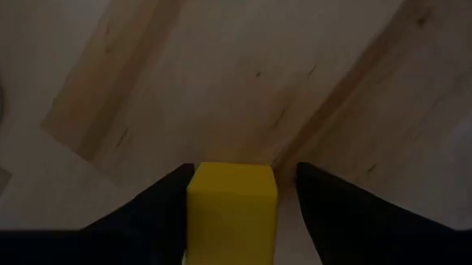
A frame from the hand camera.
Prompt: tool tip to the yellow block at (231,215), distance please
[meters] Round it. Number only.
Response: 0.03

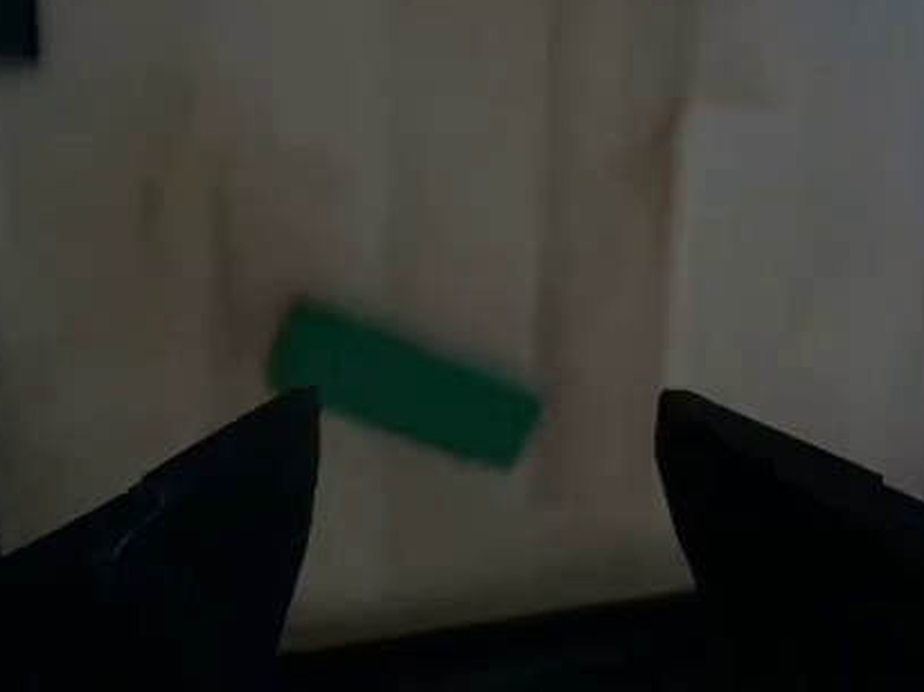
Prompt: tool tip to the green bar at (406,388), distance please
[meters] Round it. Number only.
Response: 0.10

